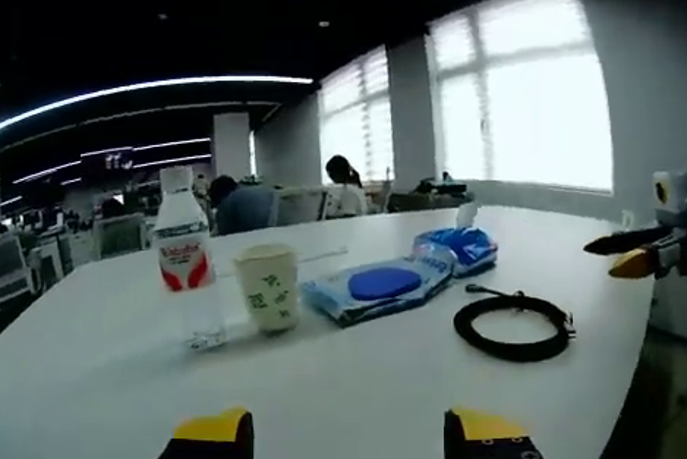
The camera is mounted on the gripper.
<question>Which is at less depth: the bottle at (180,232) or the paper cup at (265,269)?</question>
<answer>The bottle.</answer>
<question>Is the paper cup at (265,269) more than 3.5 inches wide, edge to edge?</question>
<answer>Nope.</answer>
<question>Camera-to-blue tissue pack at (353,295) range in inches? Round it. Spell it out.</question>
<answer>Fifteen inches.</answer>
